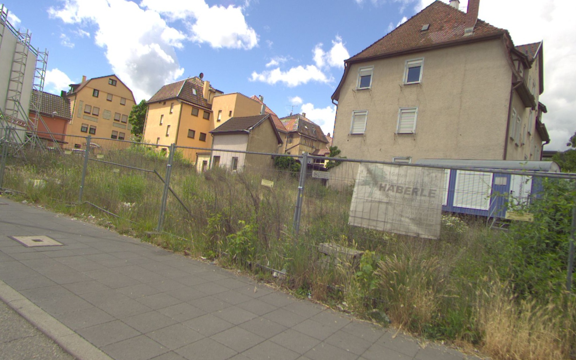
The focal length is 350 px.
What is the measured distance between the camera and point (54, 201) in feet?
31.4

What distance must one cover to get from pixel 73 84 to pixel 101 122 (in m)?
7.68

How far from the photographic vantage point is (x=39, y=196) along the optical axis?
389 inches

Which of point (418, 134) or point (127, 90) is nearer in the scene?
point (418, 134)

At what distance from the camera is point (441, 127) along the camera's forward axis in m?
19.4

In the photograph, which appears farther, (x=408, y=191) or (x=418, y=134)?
(x=418, y=134)

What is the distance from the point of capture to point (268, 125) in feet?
86.0

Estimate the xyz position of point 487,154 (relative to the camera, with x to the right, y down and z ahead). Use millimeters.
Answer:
(10301, -1258, 17629)

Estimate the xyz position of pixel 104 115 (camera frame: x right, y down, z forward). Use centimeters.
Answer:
(-3216, -1098, 6131)

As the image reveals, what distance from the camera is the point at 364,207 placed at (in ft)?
15.5

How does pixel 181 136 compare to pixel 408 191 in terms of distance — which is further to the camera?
pixel 181 136

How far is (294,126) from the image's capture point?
67.1 metres

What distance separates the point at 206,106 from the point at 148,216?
46098mm

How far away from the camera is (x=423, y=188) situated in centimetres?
441

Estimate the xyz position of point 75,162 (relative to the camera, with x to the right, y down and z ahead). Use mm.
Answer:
(-8015, -647, 13212)

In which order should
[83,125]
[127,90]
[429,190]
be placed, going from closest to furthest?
[429,190], [83,125], [127,90]

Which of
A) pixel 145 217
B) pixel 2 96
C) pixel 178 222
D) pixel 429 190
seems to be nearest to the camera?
pixel 429 190

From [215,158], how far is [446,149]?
16.9m

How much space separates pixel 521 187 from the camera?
13.7 meters

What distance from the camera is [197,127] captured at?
49.5 meters

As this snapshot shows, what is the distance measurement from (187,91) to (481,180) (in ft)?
143

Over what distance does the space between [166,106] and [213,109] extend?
22.5ft

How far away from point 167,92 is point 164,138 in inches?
299
